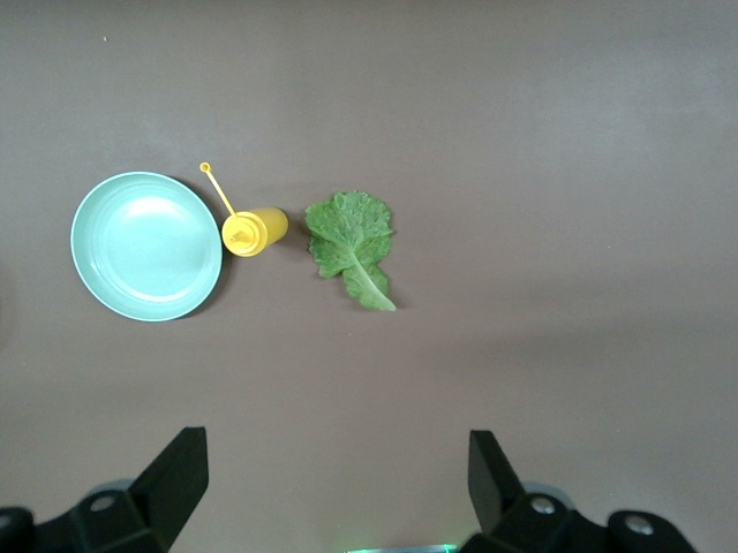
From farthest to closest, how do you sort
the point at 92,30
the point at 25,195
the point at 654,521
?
the point at 25,195
the point at 92,30
the point at 654,521

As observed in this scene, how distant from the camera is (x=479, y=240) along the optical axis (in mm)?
613

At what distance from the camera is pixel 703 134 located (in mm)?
590

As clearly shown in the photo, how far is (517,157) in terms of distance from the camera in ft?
1.944

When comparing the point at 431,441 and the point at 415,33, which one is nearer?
the point at 415,33

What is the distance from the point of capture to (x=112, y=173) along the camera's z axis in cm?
59.0

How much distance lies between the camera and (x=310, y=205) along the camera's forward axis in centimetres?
60.2

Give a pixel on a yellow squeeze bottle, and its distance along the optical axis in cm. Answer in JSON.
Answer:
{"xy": [255, 230], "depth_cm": 45.8}

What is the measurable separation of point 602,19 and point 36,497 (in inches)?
41.50

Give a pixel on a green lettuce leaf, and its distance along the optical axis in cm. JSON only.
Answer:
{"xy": [352, 242], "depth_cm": 58.9}

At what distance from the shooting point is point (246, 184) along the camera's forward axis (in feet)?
1.953

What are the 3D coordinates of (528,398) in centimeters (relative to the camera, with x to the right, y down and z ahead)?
(23.2, 17.7, 65.8)

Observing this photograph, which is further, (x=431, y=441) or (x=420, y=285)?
(x=431, y=441)

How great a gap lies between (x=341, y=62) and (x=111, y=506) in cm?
57.1

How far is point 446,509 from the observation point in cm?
69.1

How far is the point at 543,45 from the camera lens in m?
0.567

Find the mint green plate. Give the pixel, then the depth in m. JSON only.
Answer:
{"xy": [145, 244], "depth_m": 0.603}

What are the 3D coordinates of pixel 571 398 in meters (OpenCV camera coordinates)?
(0.296, 0.177, 0.658)

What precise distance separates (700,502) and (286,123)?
2.769ft

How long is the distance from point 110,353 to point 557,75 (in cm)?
72.3
